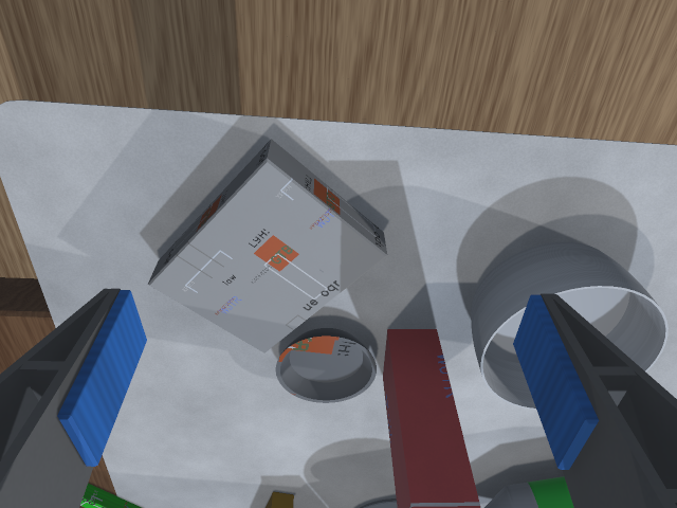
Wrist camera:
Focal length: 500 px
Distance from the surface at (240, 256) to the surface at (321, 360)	9.0 centimetres
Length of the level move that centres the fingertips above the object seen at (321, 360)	12.8 centimetres
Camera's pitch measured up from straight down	37 deg
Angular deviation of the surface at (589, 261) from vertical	5 deg
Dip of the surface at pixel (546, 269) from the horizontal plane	86 deg
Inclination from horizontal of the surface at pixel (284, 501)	90 deg
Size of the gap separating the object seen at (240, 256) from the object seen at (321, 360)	1.0 centimetres
